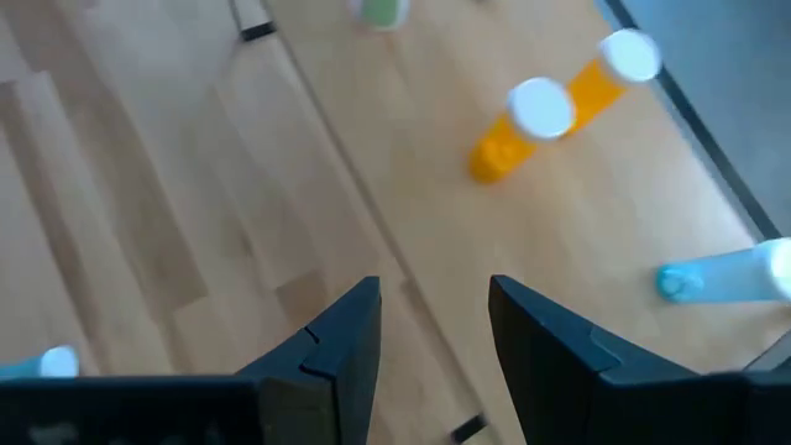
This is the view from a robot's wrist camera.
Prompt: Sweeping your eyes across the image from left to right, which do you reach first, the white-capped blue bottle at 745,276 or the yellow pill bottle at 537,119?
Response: the yellow pill bottle

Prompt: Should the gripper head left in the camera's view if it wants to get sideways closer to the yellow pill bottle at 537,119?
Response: no

